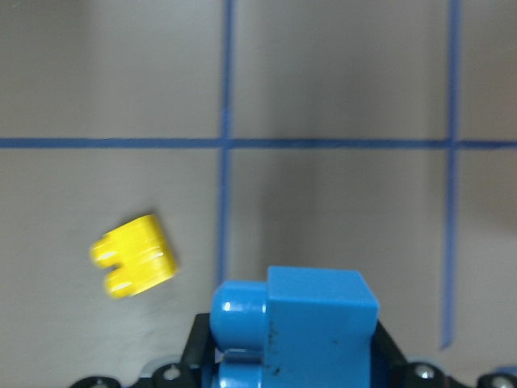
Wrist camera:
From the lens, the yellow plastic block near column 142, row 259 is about 13.4 inches away.
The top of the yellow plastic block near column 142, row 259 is 1.3 inches above the table.
